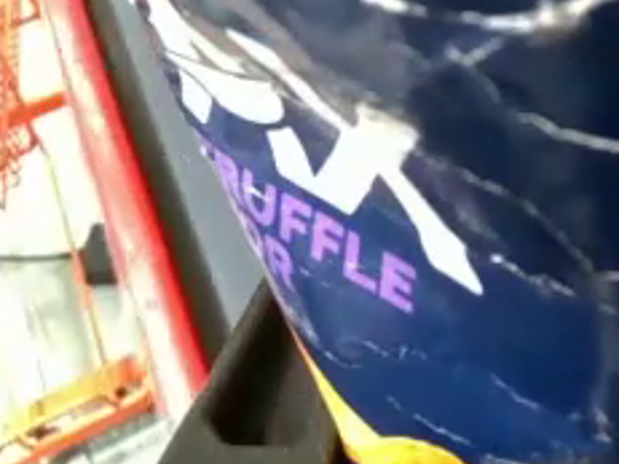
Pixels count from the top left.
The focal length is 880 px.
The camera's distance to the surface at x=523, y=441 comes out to 0.071 metres.
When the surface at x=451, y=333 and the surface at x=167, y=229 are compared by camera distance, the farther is the surface at x=167, y=229.
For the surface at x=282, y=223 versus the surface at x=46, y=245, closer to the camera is the surface at x=282, y=223.
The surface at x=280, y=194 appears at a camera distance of 0.063 metres.
